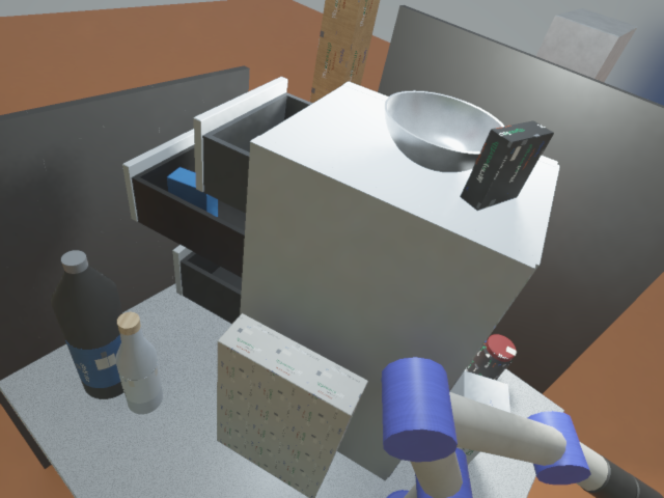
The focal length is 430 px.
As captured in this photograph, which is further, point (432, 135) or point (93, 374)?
point (93, 374)

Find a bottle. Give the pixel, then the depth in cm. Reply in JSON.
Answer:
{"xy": [89, 324], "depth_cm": 63.1}

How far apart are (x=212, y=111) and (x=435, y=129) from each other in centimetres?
28.7

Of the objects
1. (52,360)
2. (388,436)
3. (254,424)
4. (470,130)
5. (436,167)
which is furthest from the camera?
(52,360)

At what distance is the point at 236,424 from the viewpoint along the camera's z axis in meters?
0.68

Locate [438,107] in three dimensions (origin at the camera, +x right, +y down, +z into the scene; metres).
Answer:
(0.136, -0.182, 0.553)

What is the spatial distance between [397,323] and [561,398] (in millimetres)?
1773

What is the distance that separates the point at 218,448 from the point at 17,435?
110.9cm

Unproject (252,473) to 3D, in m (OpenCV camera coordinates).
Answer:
(-0.133, 0.377, 0.724)

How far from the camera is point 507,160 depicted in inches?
16.48

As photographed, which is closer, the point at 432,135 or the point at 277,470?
the point at 432,135

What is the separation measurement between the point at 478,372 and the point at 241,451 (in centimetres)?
50.3

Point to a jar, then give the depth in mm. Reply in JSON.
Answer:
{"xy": [493, 357], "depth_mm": 871}

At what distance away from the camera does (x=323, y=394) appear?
1.729ft

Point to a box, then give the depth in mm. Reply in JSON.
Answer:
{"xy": [282, 404], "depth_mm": 572}

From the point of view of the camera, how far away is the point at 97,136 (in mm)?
892

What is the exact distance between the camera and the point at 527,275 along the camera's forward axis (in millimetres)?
409

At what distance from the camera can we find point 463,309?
1.532 ft

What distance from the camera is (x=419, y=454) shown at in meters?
0.43

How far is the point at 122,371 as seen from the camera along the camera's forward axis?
2.212ft
